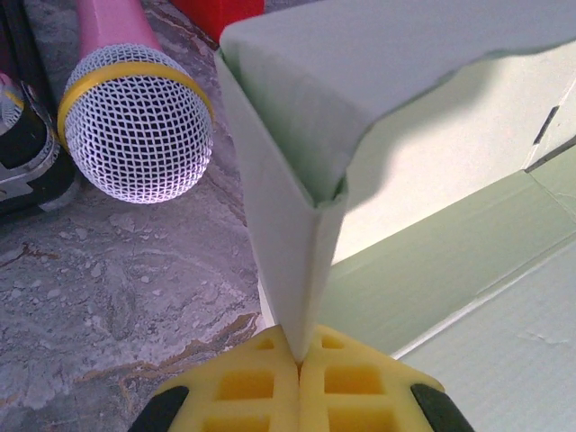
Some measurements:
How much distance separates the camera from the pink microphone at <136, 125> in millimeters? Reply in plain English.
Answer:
It's roughly 109 mm from the lens.
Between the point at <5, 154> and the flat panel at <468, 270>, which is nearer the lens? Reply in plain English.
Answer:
The point at <5, 154>.
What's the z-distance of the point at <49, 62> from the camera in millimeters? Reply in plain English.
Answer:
Approximately 167 mm.
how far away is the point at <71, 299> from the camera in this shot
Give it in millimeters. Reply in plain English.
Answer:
About 127 mm.
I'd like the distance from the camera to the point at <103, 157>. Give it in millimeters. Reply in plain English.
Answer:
Around 109 mm.
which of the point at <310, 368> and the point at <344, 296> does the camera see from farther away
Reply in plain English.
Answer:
I'd go with the point at <344, 296>.
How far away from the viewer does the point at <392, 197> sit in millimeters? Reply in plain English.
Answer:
About 134 mm from the camera.
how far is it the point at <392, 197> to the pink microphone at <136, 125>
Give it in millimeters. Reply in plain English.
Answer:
It comes to 93 mm.
